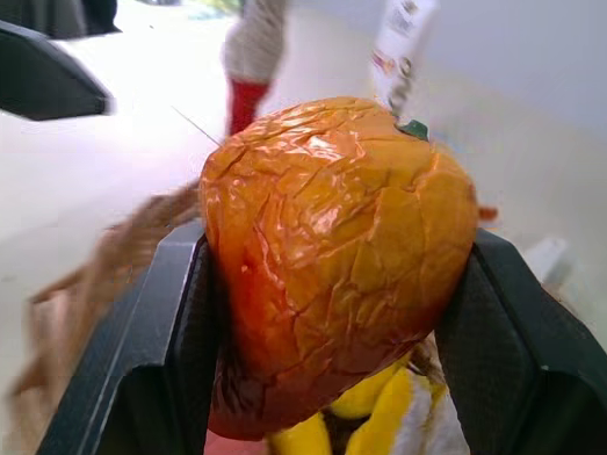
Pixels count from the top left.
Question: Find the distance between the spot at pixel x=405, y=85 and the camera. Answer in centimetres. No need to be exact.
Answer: 42 cm.

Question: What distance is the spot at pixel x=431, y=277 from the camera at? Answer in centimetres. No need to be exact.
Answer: Maybe 7 cm.

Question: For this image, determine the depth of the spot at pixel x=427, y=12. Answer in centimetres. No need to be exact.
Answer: 37 cm.

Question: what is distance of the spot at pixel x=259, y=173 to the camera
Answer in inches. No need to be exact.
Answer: Estimated at 3 in.

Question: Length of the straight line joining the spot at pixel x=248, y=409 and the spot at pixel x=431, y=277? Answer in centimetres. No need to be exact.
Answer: 4 cm

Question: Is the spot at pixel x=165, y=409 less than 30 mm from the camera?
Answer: no

